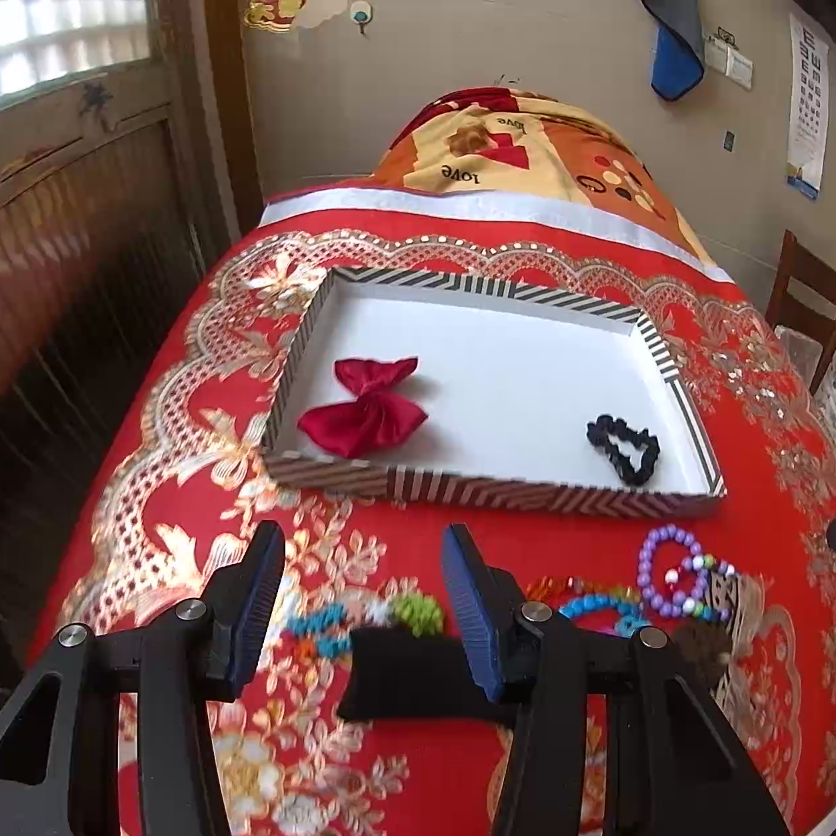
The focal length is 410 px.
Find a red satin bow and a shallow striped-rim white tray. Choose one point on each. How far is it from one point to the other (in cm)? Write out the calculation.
Red satin bow: at (363, 415), depth ≈ 27.0 cm
Shallow striped-rim white tray: at (500, 286), depth ≈ 36.1 cm
Offset in the image plane ≈ 18.6 cm
Depth offset = 36.1 − 27.0 = 9.1 cm
Straight-line distance = √(offset in the image plane² + depth offset²) = √(18.6² + 9.1²) = 20.7 cm
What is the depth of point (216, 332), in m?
0.374
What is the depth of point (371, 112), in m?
0.590
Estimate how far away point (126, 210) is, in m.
0.411
